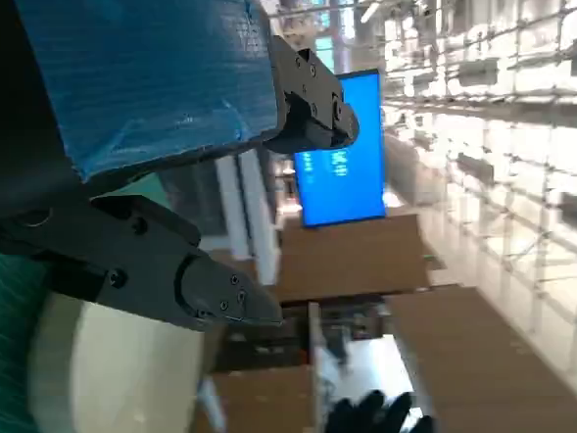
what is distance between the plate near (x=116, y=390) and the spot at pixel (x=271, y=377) 247.3 cm
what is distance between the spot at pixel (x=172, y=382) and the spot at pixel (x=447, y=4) 497.8 cm
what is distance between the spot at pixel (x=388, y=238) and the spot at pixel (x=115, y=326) 349.7 cm
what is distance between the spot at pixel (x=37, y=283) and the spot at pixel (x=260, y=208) 130.3 cm
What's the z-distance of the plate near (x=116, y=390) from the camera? 36.3 cm
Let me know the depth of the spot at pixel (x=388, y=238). 368.6 cm
